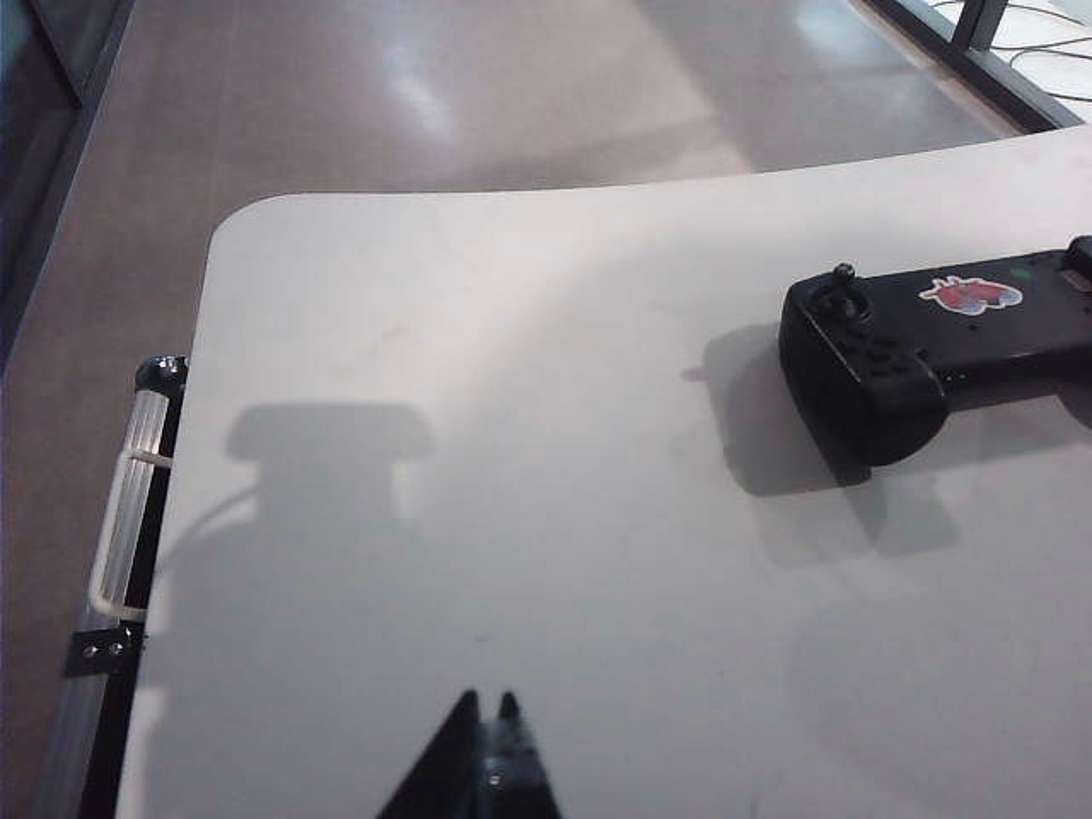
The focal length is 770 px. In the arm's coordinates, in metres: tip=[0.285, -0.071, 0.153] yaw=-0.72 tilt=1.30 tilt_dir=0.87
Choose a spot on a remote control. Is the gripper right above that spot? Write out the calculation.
Remote control: at (930, 350)
Spot straight below the gripper: below the image
Error right in the image: about 0.175 m
Error up in the image: about 0.246 m
Image right, in the arm's axes = (cos(yaw), sin(yaw)) = (cos(-0.72), sin(-0.72)) = (0.752, -0.659)
Image up, in the arm's axes = (-sin(yaw), cos(yaw)) = (0.659, 0.752)
Move = error right * image right + error up * image up = 0.175 * (0.752, -0.659) + 0.246 * (0.659, 0.752) = (0.294, 0.070) m
Target = tip + move = (0.285, -0.071) + (0.294, 0.070) = (0.579, -0.001) m
Distance to move = sqrt(0.294^2 + 0.070^2) = 0.302 m
Lined up (within 0.02 m)? 0.302 >= 0.02, so no
